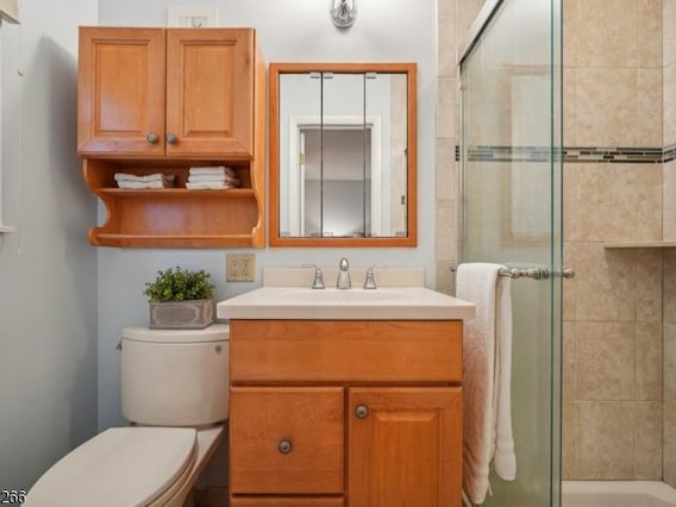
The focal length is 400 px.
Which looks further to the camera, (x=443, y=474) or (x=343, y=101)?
(x=343, y=101)

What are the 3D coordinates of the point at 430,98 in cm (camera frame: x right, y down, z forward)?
(39, -66, 168)

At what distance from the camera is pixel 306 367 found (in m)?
1.09

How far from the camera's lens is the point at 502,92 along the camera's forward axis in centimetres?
121

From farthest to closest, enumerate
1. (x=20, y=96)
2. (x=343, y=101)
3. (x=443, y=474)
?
1. (x=343, y=101)
2. (x=20, y=96)
3. (x=443, y=474)

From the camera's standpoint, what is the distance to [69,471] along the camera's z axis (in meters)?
1.02

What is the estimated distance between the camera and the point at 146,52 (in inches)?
57.8

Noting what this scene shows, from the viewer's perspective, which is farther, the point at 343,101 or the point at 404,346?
the point at 343,101

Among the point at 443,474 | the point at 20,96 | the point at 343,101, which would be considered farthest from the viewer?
the point at 343,101

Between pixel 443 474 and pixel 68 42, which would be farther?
pixel 68 42

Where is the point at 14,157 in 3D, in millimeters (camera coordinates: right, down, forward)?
(-1044, -310, 1304)

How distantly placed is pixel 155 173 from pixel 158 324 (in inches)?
24.7

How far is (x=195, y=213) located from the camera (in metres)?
1.69

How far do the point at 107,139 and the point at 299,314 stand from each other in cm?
101

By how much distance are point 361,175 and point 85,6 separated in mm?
1327

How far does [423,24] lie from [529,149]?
952 mm

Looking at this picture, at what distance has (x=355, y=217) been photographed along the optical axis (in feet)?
5.53

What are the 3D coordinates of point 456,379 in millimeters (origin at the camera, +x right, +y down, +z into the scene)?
(325, 344, 1091)

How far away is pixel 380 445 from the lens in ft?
3.53

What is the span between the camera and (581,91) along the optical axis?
1638 mm

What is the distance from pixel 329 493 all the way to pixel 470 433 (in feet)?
1.48

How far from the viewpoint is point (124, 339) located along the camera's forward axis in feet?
4.81

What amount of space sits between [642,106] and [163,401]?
218 cm
